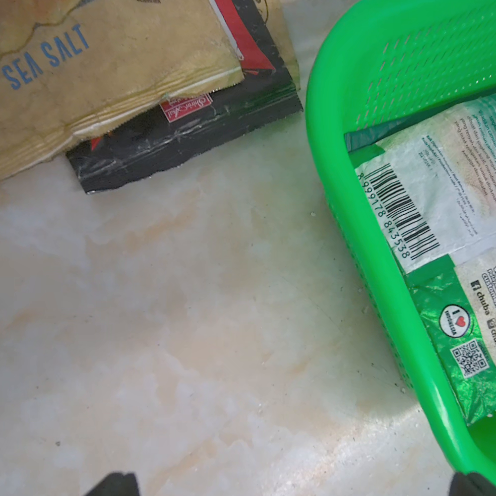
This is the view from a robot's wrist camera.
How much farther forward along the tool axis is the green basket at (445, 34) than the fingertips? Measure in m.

0.166 m

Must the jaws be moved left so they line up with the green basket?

no

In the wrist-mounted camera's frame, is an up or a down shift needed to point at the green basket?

up

